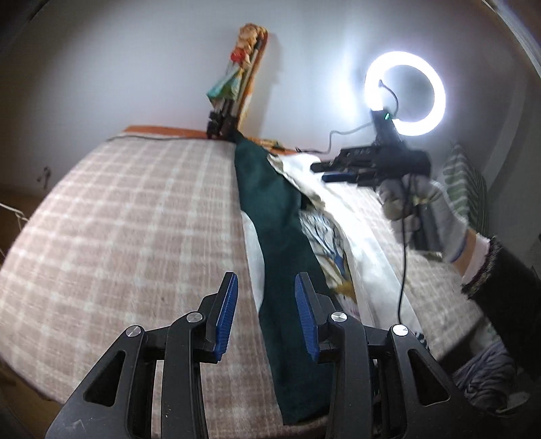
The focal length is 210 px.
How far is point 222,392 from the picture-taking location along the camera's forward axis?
0.413 ft

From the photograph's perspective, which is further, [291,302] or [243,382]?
[291,302]

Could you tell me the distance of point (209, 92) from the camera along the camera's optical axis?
37.7cm

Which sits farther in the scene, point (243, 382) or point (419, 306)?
point (419, 306)

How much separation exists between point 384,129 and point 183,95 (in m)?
0.47

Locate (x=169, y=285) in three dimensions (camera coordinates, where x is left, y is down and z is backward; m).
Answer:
(0.096, 0.060, -0.186)

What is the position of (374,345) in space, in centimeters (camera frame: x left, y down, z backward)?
(-4.2, 4.7, -6.2)

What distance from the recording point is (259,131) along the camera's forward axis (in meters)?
0.52

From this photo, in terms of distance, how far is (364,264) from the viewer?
11.65 inches

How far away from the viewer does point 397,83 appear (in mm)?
403

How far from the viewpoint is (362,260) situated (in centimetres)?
30.1

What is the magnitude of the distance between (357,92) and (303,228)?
0.44 metres

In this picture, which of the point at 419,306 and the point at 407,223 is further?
the point at 419,306

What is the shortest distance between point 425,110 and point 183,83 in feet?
2.18

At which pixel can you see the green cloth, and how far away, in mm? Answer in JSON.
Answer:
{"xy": [280, 236], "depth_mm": 281}

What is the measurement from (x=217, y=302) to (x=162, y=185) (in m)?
0.28

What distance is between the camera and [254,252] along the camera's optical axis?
247 mm

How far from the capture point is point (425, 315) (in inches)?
9.89
